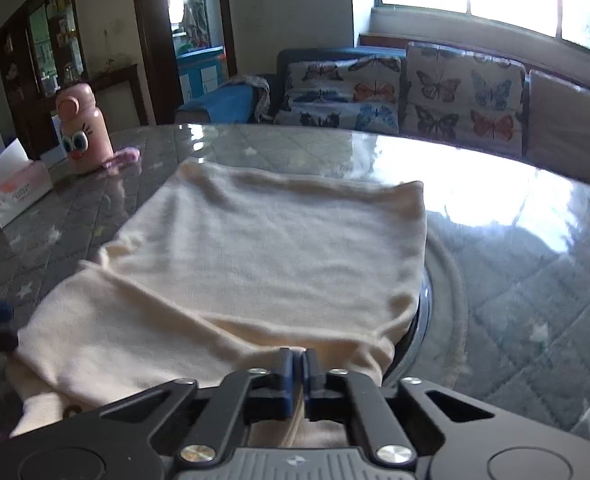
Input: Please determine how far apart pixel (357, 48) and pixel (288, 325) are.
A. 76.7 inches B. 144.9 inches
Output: A
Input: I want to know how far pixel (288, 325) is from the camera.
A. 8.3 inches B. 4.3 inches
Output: A
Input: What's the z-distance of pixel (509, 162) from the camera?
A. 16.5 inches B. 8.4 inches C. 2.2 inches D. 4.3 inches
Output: A
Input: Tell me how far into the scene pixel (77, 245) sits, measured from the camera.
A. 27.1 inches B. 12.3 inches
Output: B
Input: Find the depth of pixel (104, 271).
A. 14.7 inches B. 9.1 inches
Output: B
